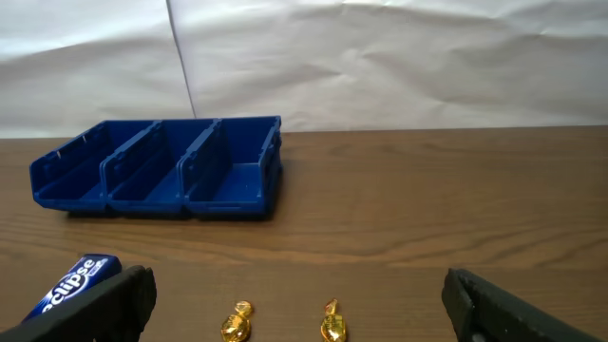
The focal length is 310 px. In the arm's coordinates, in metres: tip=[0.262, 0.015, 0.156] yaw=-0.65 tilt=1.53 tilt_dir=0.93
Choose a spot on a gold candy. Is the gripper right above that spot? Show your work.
Gold candy: at (237, 324)
Spot straight below the gripper: below the image
Gap right in the image ≈ -0.066 m
Gap up in the image ≈ 0.085 m
Image right, in the arm's axes = (cos(yaw), sin(yaw)) = (cos(-0.65), sin(-0.65)) = (0.796, -0.605)
Image up, in the arm's axes = (-sin(yaw), cos(yaw)) = (0.605, 0.796)
Move = gap right · image right + gap up · image up = -0.066 · (0.796, -0.605) + 0.085 · (0.605, 0.796) = (-0.001, 0.108) m
Goal = tip + move = (0.262, 0.015) + (-0.001, 0.108) = (0.261, 0.123) m
Length of the move = √((-0.001)² + 0.108²) = 0.108 m
Lined up (within 0.02 m)? 0.108 ≥ 0.02, so no
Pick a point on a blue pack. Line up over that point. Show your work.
Blue pack: at (96, 267)
Spot straight below the gripper: below the image
Gap right in the image ≈ -0.213 m
Gap up in the image ≈ 0.136 m
Image right, in the arm's axes = (cos(yaw), sin(yaw)) = (cos(-0.65), sin(-0.65)) = (0.796, -0.605)
Image up, in the arm's axes = (-sin(yaw), cos(yaw)) = (0.605, 0.796)
Move = gap right · image right + gap up · image up = -0.213 · (0.796, -0.605) + 0.136 · (0.605, 0.796) = (-0.087, 0.237) m
Goal = tip + move = (0.262, 0.015) + (-0.087, 0.237) = (0.175, 0.252) m
Length of the move = √((-0.087)² + 0.237²) = 0.252 m
Lined up to begin with (within 0.02 m)? 0.252 ≥ 0.02, so no
